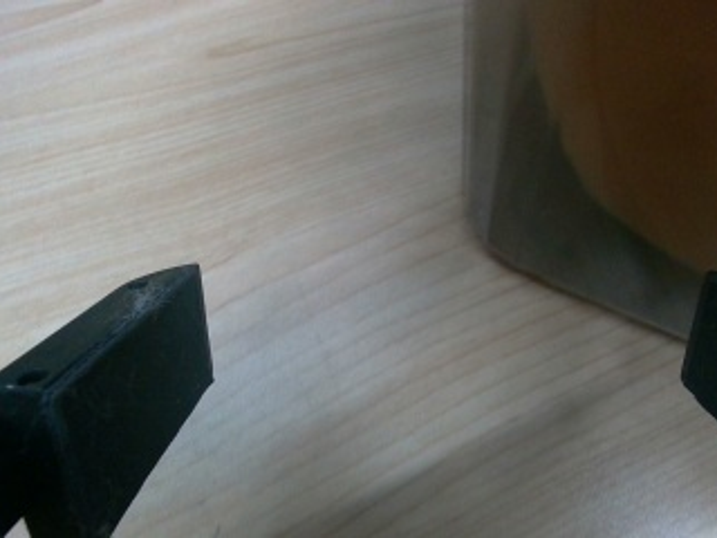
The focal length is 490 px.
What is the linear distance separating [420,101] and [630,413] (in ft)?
0.401

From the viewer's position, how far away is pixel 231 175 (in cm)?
16.6

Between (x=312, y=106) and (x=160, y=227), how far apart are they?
67mm

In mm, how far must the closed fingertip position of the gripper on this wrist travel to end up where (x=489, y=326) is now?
28

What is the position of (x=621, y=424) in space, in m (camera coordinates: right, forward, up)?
(0.067, 0.118, -0.040)

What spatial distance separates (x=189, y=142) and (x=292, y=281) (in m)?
0.068

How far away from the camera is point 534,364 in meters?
0.127

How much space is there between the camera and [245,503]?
11.9cm

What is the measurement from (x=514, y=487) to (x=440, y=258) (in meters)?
0.065

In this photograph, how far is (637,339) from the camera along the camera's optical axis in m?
0.127

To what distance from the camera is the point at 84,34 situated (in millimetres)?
207

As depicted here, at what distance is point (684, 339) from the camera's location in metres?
0.126

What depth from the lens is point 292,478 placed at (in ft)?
0.395

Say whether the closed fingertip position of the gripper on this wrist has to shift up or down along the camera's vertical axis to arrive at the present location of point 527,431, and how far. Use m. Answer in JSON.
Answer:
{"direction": "down", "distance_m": 0.034}

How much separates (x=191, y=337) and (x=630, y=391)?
10.8 cm

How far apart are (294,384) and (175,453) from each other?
3.3cm

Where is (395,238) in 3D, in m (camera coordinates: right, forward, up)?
(0.012, 0.149, 0.009)

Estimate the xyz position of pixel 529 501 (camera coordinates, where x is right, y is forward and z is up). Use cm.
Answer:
(4.1, 11.3, -5.5)

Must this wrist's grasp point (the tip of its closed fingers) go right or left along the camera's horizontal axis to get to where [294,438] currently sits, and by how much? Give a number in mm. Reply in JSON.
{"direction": "left", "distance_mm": 36}

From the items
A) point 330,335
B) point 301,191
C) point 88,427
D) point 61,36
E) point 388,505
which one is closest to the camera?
point 88,427

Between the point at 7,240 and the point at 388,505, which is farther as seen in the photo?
the point at 7,240

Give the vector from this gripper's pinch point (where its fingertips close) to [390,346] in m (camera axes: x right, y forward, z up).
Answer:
(-0.011, 0.021, -0.014)

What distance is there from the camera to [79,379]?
2.34 inches

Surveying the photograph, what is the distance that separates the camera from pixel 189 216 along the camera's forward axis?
160 millimetres

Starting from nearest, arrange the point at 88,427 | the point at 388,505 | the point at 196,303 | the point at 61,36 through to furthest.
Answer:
the point at 88,427
the point at 196,303
the point at 388,505
the point at 61,36

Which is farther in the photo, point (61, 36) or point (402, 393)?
point (61, 36)

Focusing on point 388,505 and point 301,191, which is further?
point 301,191
